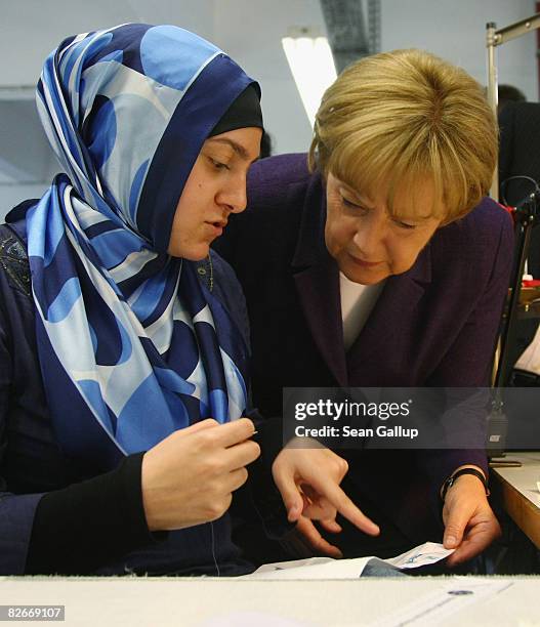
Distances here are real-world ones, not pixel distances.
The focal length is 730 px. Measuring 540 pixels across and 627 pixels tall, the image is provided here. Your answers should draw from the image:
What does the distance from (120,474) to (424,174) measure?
21.8 inches

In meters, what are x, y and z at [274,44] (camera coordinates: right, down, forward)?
(0.02, -1.56, 4.27)

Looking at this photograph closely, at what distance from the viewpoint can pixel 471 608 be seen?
60 cm

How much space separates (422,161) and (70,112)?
0.47m

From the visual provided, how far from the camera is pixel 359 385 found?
1237mm

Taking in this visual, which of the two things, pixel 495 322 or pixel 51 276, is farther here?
pixel 495 322

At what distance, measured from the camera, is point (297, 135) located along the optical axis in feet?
15.0

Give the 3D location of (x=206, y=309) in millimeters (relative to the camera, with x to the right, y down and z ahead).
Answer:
(-90, -5, 1041)

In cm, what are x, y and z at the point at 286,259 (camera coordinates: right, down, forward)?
(3, -9, 123)

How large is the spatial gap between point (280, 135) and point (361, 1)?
3.00 ft

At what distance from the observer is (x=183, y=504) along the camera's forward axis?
752 mm

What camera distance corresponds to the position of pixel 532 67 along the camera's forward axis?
4.66 metres

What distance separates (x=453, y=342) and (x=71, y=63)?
0.74 meters

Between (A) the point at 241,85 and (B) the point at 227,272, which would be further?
(B) the point at 227,272

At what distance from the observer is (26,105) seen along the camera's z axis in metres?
2.50

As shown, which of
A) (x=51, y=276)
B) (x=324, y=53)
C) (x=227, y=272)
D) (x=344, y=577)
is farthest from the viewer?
(x=324, y=53)

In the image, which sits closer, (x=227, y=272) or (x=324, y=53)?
(x=227, y=272)

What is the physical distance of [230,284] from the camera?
45.0 inches

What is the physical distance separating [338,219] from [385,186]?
0.13m

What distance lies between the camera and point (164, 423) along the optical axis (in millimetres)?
917

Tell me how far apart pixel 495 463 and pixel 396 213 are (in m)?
0.52

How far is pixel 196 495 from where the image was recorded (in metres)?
0.76

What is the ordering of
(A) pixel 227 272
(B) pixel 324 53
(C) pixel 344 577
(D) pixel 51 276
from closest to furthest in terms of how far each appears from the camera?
(C) pixel 344 577, (D) pixel 51 276, (A) pixel 227 272, (B) pixel 324 53
